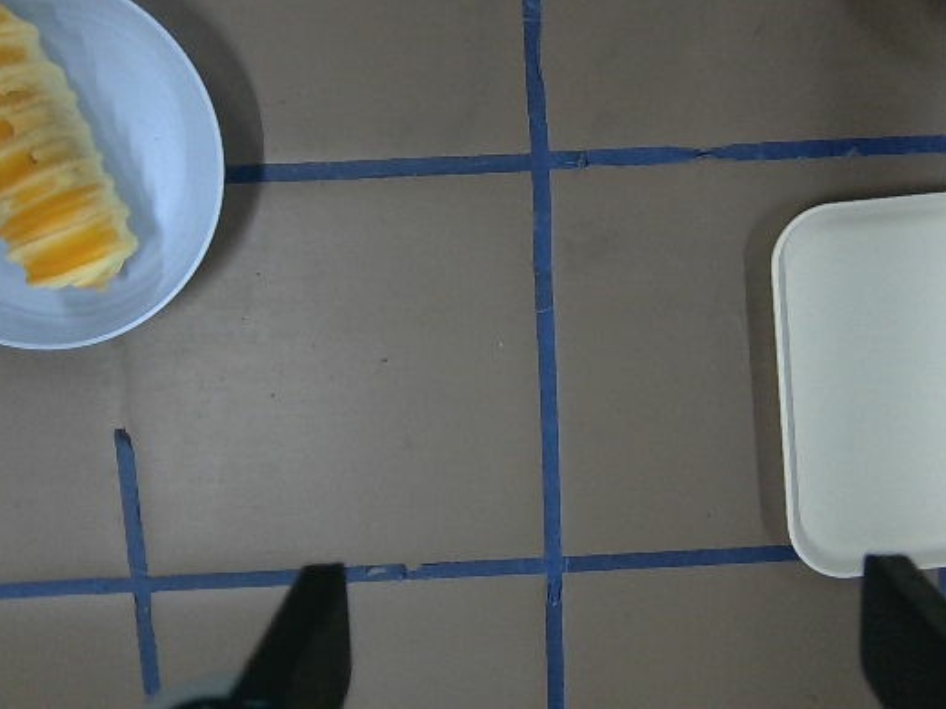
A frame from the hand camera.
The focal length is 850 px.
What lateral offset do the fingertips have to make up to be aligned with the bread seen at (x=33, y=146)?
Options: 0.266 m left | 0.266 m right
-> 0.266 m left
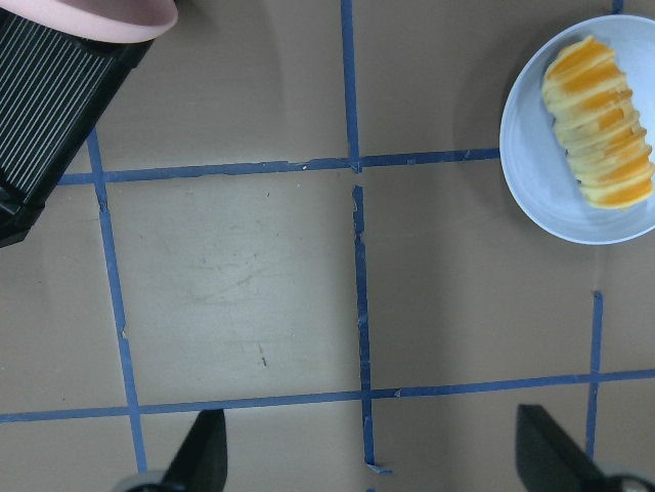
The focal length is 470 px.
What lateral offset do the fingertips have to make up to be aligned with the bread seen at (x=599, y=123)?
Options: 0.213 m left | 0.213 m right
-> 0.213 m right
